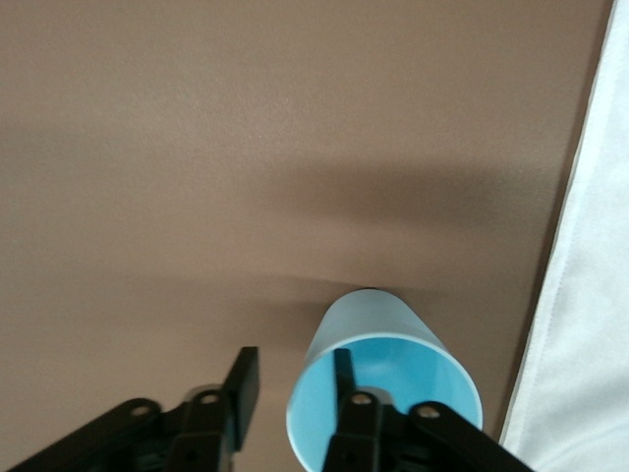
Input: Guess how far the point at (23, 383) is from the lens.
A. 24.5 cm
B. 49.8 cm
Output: A.
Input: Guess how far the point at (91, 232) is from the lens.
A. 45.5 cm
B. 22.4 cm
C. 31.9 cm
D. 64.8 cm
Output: B.
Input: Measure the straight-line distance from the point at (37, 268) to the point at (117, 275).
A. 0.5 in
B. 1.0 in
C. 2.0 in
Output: C.
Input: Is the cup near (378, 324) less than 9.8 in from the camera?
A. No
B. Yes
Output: B.
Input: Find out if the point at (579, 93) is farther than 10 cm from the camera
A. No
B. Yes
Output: B.
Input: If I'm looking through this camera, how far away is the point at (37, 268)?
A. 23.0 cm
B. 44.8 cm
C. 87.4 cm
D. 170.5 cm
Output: A.
